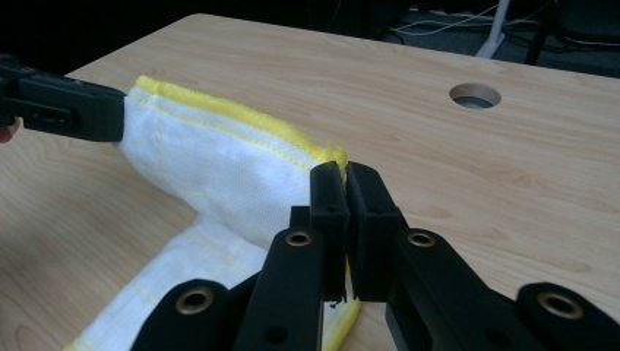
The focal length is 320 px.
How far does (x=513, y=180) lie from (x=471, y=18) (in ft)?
6.51

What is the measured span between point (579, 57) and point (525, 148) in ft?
5.52

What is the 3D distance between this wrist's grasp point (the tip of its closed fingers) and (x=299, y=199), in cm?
1.4

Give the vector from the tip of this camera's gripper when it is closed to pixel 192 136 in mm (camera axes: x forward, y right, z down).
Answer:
(25, -60, -23)

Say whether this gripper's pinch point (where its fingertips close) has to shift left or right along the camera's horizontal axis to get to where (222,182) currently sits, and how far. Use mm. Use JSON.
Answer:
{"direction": "left", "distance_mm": 45}

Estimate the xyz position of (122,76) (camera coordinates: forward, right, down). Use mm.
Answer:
(467, -277, -146)

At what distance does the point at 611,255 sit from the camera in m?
0.20

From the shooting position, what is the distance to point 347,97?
357 millimetres

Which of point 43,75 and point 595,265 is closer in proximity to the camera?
point 43,75

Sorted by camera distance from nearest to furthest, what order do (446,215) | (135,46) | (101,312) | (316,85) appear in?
(101,312) < (446,215) < (316,85) < (135,46)

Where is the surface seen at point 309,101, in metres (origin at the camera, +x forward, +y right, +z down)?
(0.361, 0.000, -0.083)

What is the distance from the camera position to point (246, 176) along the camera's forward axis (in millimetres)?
117

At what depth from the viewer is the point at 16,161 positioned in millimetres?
345

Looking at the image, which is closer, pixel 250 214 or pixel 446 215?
pixel 250 214

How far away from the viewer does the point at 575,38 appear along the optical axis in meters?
0.79

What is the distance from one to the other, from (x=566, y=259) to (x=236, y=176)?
0.21 meters

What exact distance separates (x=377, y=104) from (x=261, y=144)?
0.26m

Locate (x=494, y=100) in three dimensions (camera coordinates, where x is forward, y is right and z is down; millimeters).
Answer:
(339, 199, -80)

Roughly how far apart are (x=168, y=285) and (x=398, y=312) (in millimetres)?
175

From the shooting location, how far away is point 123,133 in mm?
157

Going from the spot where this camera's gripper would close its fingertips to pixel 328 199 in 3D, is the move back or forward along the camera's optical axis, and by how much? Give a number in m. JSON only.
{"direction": "back", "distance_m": 0.032}

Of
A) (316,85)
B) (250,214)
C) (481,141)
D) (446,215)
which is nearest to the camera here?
(250,214)

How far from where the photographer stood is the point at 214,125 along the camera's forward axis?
12.7cm

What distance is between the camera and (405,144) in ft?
0.96

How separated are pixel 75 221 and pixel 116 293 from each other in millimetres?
95

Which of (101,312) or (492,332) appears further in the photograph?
(101,312)

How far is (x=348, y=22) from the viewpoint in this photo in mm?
1528
